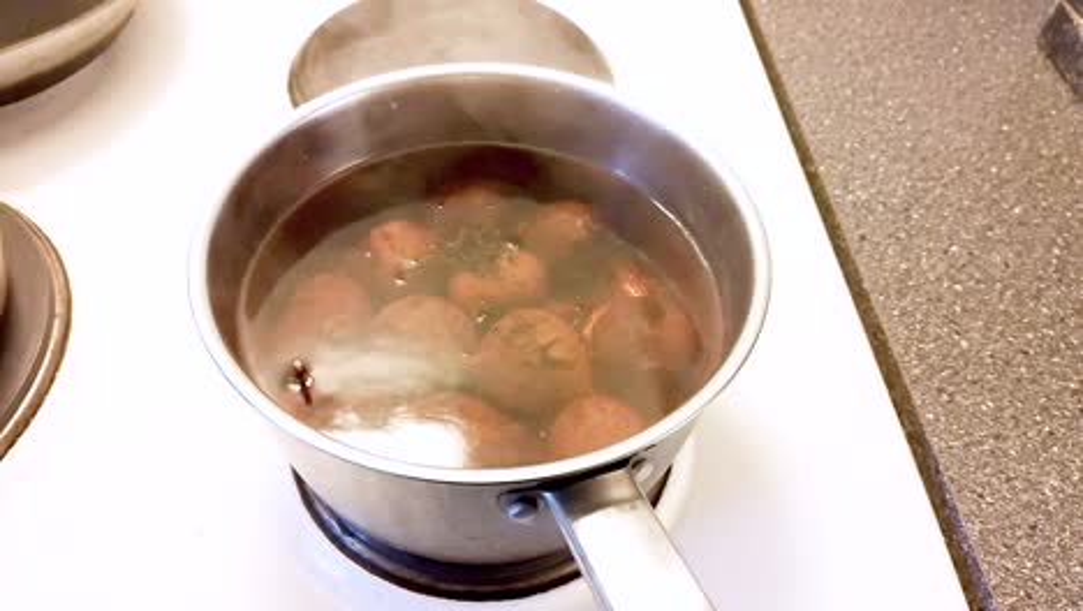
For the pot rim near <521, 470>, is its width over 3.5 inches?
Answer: Yep.
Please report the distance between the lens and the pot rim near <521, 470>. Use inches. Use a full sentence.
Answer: The pot rim near <521, 470> has a depth from the camera of 20.8 inches.
